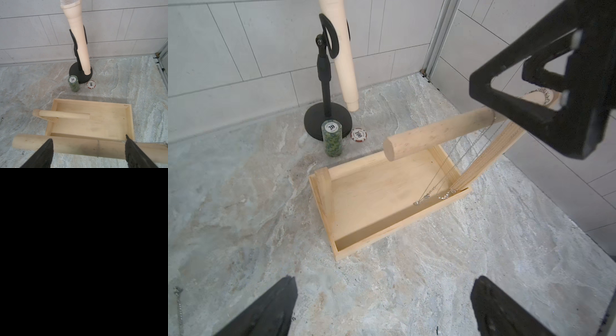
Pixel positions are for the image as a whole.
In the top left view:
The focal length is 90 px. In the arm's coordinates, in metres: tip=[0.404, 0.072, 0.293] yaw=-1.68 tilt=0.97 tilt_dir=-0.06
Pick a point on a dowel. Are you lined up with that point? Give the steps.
Dowel: pixel (74, 145)
Going straight down, the gripper lands at: (90, 143)
Gap right in the image ≈ -0.021 m
Gap up in the image ≈ -0.002 m
Image right, in the arm's axes = (cos(yaw), sin(yaw)) = (cos(-1.68), sin(-1.68)) = (-0.109, -0.994)
Image up, in the arm's axes = (-sin(yaw), cos(yaw)) = (0.994, -0.109)
Move = gap right × image right + gap up × image up = -0.021 × (-0.109, -0.994) + (-0.002) × (0.994, -0.109) = (0.000, 0.021) m
Goal = tip + move = (0.404, 0.072) + (0.000, 0.021) = (0.404, 0.093) m
Length of the move = √(0.000² + 0.021²) = 0.021 m
Lined up (within 0.02 m)? 0.021 ≥ 0.02, so no
